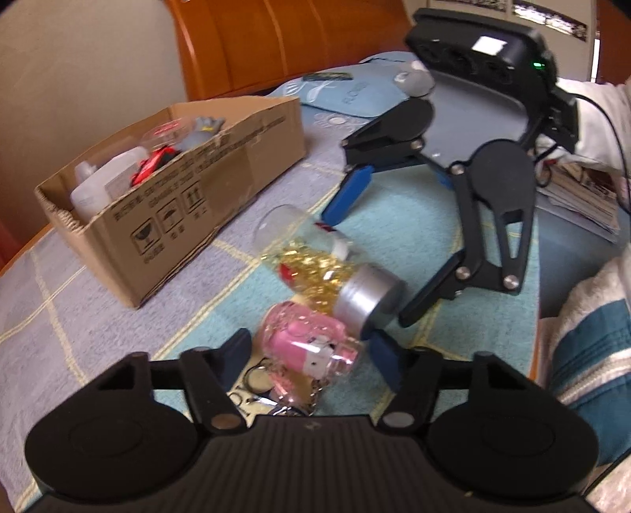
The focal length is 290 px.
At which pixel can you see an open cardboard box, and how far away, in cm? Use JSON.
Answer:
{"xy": [178, 221], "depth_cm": 19.7}

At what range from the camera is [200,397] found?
0.220 feet

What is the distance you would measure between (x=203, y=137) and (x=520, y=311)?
1.052 ft

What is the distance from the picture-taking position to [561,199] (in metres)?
0.410

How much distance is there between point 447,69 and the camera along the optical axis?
142 millimetres

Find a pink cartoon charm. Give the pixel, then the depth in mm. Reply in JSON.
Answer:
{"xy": [308, 347], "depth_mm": 137}

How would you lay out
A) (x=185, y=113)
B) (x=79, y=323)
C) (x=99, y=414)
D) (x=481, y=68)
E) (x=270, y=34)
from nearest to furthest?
(x=99, y=414), (x=481, y=68), (x=79, y=323), (x=185, y=113), (x=270, y=34)

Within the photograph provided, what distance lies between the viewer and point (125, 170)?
0.246 metres

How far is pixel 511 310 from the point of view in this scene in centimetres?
16.7

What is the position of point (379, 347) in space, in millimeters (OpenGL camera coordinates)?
(30, -37, -127)

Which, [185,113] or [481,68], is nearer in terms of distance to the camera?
[481,68]

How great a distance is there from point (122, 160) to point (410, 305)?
0.310 metres

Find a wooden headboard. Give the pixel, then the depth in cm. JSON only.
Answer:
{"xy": [276, 40], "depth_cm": 82.0}

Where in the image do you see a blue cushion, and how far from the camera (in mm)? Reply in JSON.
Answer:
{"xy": [347, 91], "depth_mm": 752}

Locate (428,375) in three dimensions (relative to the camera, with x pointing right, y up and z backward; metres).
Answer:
(0.036, -0.034, -0.081)

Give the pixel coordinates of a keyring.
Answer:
(256, 381)

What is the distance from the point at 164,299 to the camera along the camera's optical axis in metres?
0.193

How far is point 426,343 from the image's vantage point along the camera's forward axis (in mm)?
159

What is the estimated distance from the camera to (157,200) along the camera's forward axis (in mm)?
173

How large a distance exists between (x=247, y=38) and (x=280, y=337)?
100.1 cm

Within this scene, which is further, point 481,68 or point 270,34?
point 270,34

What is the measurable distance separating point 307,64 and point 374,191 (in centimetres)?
100.7
